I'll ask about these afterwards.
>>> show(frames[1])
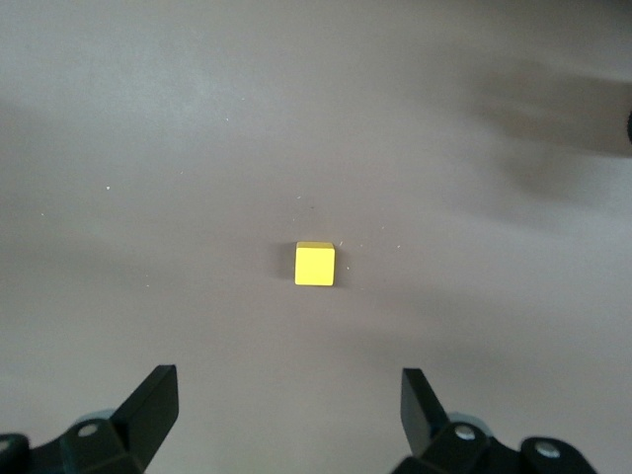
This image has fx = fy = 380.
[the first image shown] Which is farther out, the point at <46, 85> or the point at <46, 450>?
the point at <46, 85>
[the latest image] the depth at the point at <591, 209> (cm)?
approx. 53.2cm
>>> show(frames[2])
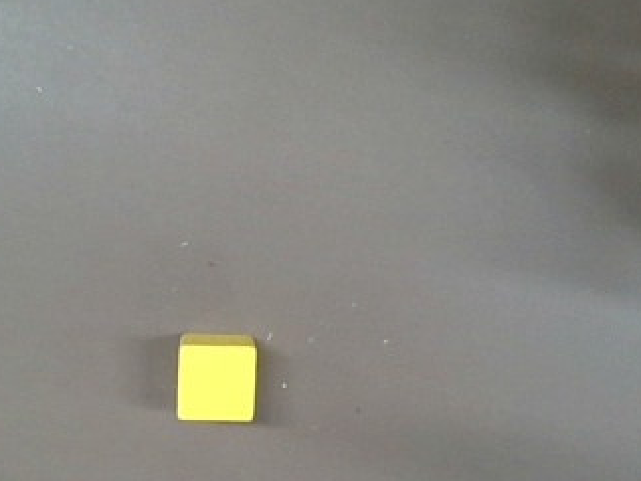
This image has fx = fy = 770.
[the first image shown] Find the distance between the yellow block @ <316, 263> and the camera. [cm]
approx. 49.3cm
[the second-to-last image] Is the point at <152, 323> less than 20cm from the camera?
nope
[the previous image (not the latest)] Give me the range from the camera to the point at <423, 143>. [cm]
approx. 51.9cm
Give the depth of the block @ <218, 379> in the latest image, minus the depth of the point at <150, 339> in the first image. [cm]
-8.3cm
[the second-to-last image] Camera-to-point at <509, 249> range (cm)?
approx. 54.2cm
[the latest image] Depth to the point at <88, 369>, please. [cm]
approx. 52.2cm
